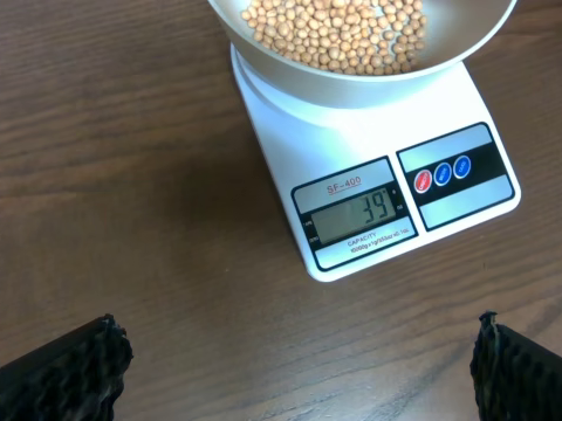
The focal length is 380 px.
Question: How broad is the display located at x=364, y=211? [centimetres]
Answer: 2.0 cm

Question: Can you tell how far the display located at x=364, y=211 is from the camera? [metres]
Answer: 0.240 m

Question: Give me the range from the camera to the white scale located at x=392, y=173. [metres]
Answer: 0.244 m

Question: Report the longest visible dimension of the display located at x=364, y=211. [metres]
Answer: 0.050 m

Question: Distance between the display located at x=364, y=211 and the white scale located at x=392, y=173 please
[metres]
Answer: 0.031 m

